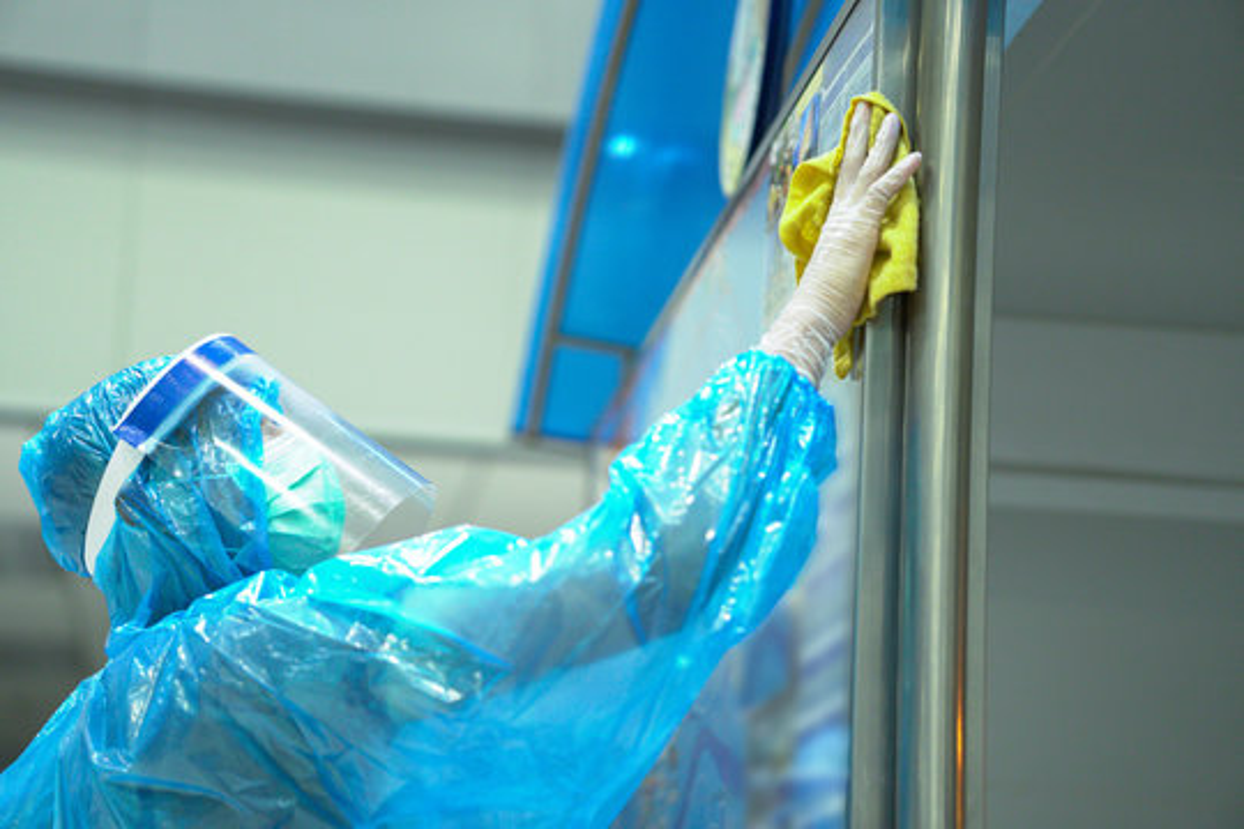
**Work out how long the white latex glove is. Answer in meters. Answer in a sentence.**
The true length of the white latex glove, not its pixel size, is 0.21 m.

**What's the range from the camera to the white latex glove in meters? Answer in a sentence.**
The white latex glove has a depth from the camera of 1.52 m.

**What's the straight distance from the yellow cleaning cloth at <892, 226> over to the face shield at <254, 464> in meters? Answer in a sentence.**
The real-world distance between the yellow cleaning cloth at <892, 226> and the face shield at <254, 464> is approximately 0.56 m.

